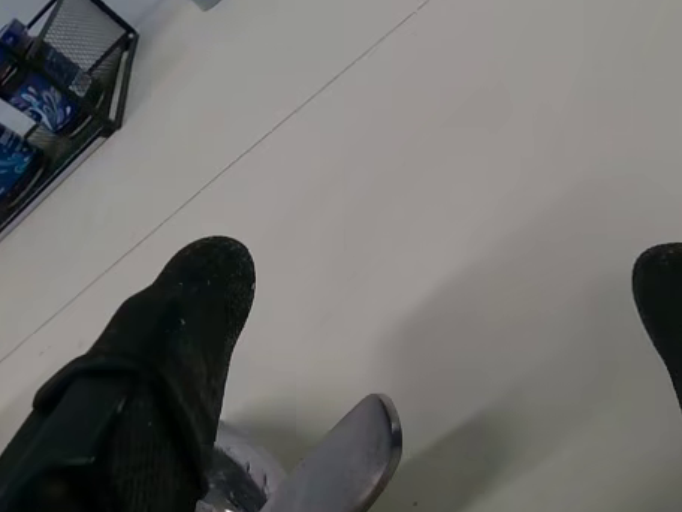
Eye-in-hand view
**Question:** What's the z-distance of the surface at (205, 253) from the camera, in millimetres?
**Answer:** About 96 mm.

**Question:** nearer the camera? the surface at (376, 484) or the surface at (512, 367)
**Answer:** The surface at (376, 484).

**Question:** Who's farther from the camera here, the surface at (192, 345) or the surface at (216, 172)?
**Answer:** The surface at (216, 172).

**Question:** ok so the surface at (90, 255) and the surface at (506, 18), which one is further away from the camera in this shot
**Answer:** The surface at (90, 255).

